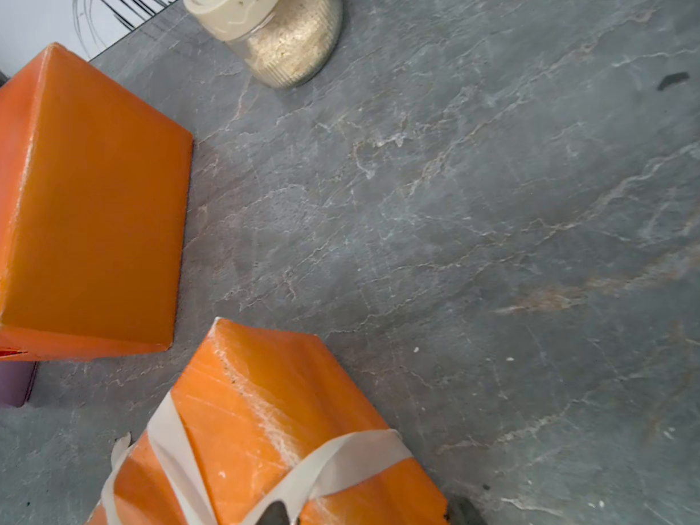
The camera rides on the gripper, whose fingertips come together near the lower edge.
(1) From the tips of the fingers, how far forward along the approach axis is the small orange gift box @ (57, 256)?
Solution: around 15.8 cm
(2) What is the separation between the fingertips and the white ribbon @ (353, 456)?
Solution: around 4.1 cm
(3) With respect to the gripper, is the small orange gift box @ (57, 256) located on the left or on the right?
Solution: left
